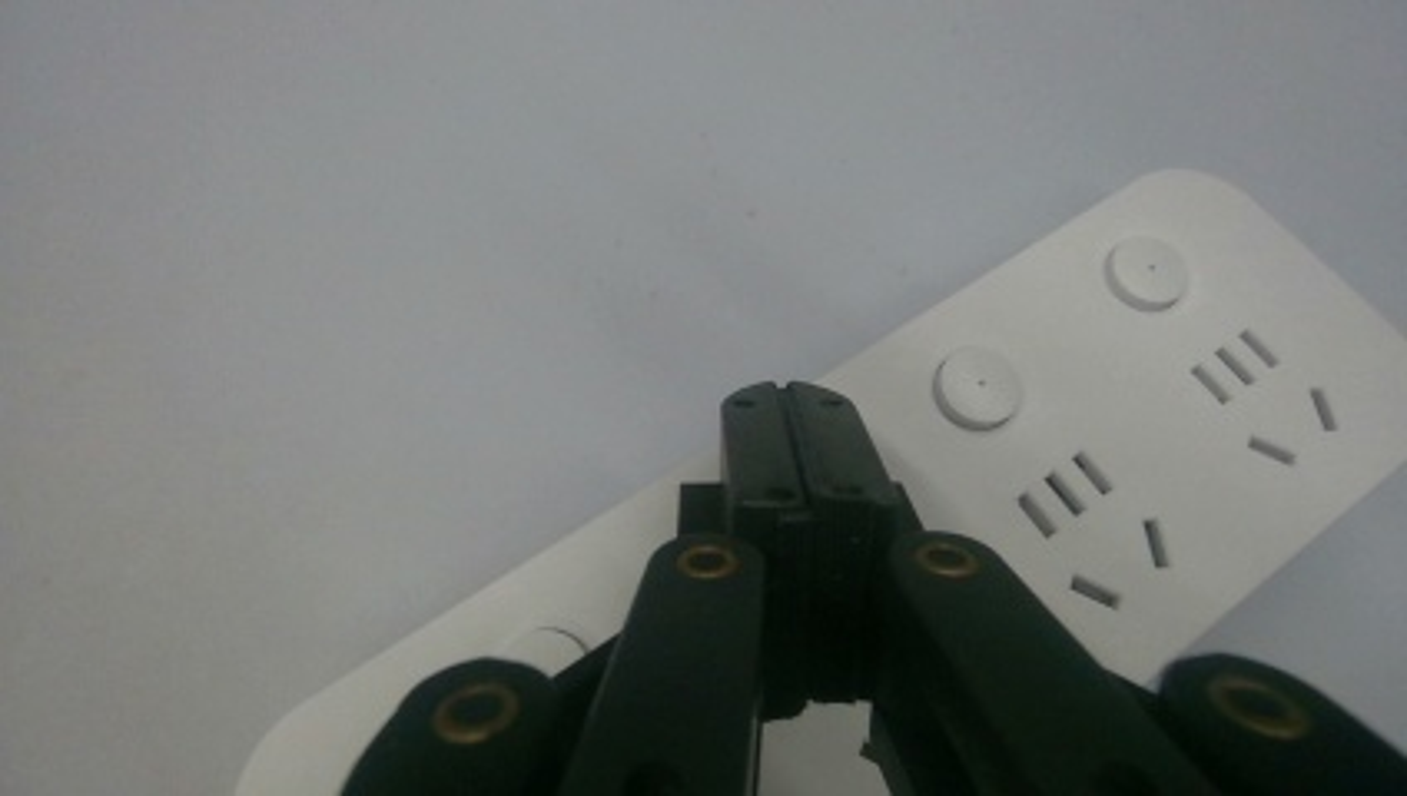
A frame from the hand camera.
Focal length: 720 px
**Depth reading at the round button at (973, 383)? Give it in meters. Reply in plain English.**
Its depth is about 0.120m.

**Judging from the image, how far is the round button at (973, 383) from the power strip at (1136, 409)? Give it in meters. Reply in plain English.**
They're about 0.029m apart.

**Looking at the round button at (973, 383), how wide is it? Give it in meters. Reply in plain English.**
My estimate is 0.015m.

